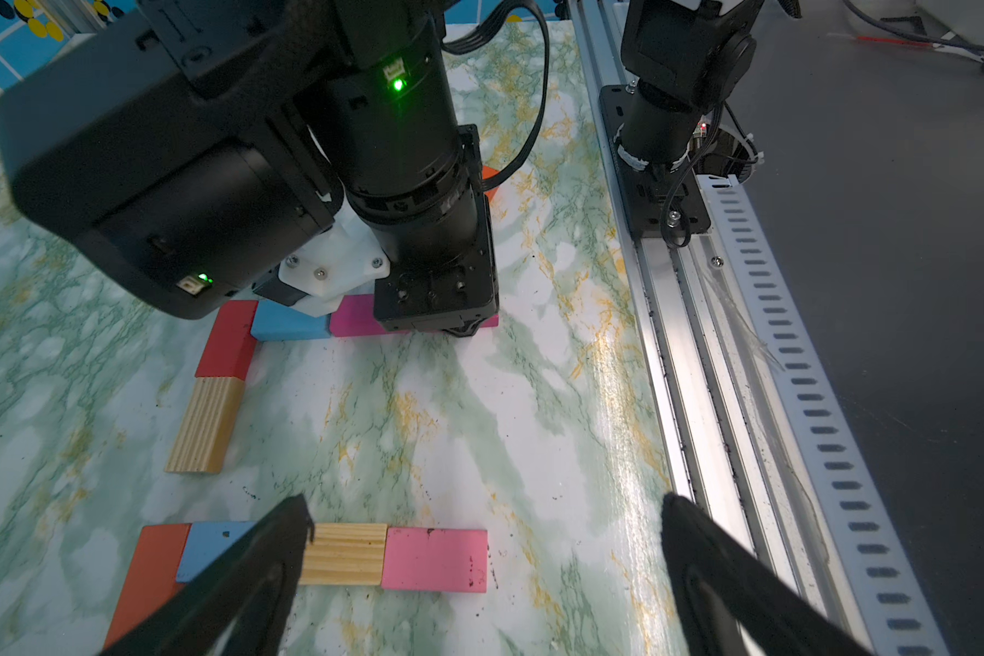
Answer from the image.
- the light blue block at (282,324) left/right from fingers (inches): left by 5.9
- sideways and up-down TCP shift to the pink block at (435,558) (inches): left by 0.9, down by 5.1
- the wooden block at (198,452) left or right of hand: left
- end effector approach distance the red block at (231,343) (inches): 6.9
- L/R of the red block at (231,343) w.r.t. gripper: left
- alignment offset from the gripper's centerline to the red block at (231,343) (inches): left by 7.3, down by 2.4
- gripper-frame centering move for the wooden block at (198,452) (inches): left by 7.3, down by 4.0
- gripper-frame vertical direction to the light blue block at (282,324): down
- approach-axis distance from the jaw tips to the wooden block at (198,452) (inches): 4.5
